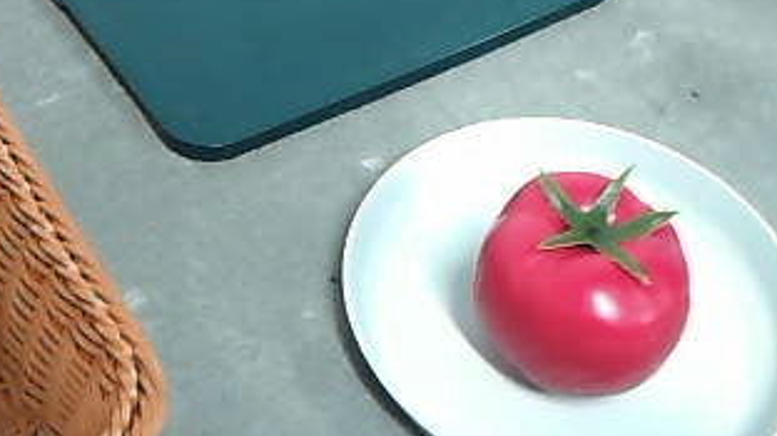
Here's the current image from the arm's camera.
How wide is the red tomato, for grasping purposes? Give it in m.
0.079 m
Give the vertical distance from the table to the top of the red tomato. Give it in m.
0.053 m
